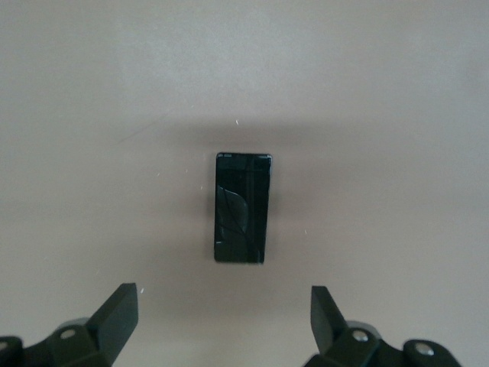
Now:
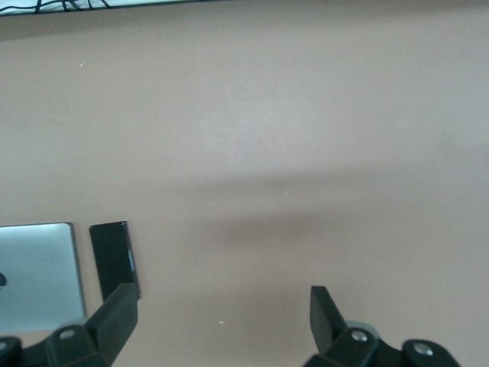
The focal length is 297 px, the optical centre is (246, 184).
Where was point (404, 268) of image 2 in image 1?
[384, 237]
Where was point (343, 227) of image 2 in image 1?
[313, 179]
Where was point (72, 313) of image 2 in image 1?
out of view
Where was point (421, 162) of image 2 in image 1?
[432, 95]
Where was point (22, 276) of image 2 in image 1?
out of view
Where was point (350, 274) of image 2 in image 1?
[315, 241]
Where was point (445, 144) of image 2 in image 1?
[470, 72]
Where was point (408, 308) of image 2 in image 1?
[380, 284]
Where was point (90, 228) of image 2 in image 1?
out of view
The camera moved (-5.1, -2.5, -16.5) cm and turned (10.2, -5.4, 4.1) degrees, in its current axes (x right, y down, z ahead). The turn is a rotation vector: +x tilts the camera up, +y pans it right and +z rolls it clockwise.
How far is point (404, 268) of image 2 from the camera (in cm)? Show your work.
In image 1: (384, 237)
Lens distortion: small
Corrected for the turn = (384, 237) rotated by (-10.2, 5.4, -4.1) degrees = (433, 286)
Parallax in x = 433 - 404 = 29 px
Pixels from centre = 433 - 246 = 187 px
Depth = (focal length · move right - pixels from centre · move ahead) / parallax = (297 · (-5.1) - 187 · (-16.5)) / 29 = (-1514.7 - (-3085.5)) / 29 = 1570.8 / 29 = 54.2 cm
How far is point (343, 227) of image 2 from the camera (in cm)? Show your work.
In image 1: (313, 179)
Lens distortion: small
Corrected for the turn = (313, 179) rotated by (-10.2, 5.4, -4.1) degrees = (346, 227)
Parallax in x = 346 - 343 = 3 px, too small to triangulate
Estimated depth ≈ 54.7 cm
